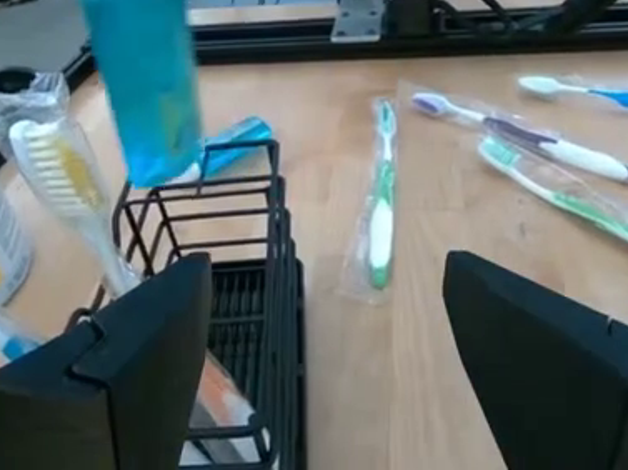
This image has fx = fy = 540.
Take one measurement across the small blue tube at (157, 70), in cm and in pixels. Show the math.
Physical size ≈ 2.5 cm
Endpoints: (102, 77), (194, 67)
Apparent size = √((194 − 102)² + (77 − 67)²) = 93 px
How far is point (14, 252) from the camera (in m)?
0.346
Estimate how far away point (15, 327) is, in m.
0.163
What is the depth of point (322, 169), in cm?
41.3
